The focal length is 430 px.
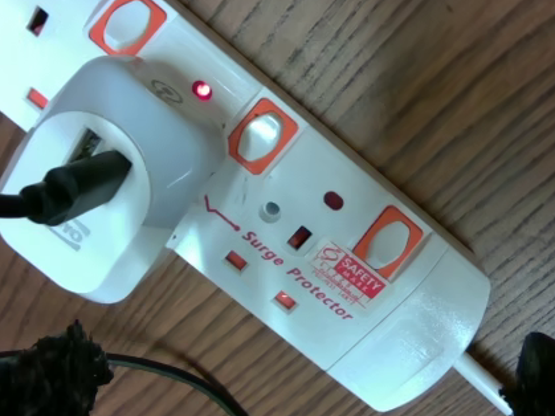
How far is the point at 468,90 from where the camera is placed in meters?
0.141

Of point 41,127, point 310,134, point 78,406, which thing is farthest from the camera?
point 310,134

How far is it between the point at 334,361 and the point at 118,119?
107mm

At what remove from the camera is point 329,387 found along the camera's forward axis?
19.1cm

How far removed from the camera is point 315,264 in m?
0.144

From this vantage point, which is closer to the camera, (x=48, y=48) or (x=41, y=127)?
(x=41, y=127)

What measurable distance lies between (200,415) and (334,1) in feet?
0.628

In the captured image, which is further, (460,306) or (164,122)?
(460,306)

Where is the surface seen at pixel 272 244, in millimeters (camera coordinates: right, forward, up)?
(-1, 145, -12)

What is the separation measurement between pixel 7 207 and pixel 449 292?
4.86 inches

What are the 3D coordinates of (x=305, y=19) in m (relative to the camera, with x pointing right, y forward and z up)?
(0.010, 0.146, 0.065)

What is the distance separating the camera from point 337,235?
0.140 metres

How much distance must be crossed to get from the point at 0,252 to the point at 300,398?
152 mm

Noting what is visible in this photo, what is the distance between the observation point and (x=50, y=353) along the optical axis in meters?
0.082

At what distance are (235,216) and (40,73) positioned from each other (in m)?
0.079

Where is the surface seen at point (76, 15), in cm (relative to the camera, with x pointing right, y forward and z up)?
(-6.2, 13.7, 6.0)

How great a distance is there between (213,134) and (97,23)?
0.056m

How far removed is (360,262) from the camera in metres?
0.140

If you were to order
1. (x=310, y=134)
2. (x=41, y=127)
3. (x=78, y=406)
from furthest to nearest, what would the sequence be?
(x=310, y=134) > (x=41, y=127) > (x=78, y=406)

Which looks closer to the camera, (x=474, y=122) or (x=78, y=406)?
(x=78, y=406)

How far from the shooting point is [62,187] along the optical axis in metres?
0.094

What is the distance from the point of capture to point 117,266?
12.4 centimetres

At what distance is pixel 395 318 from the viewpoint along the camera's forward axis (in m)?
0.143
